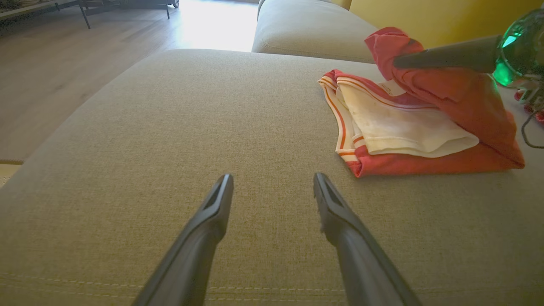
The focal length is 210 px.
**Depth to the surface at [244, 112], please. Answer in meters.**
~0.263 meters

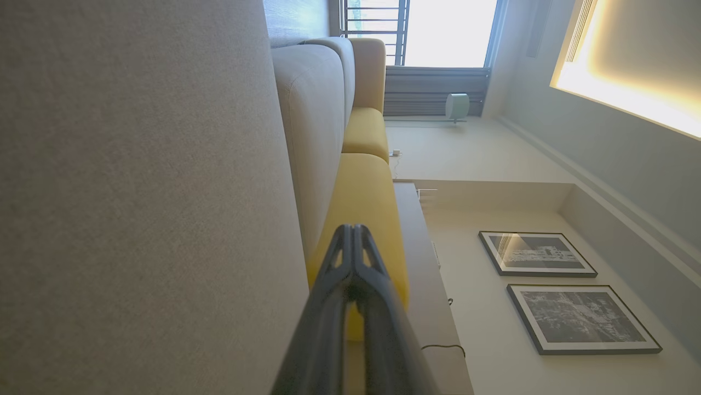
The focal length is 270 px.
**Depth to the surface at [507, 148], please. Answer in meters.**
~2.769 meters

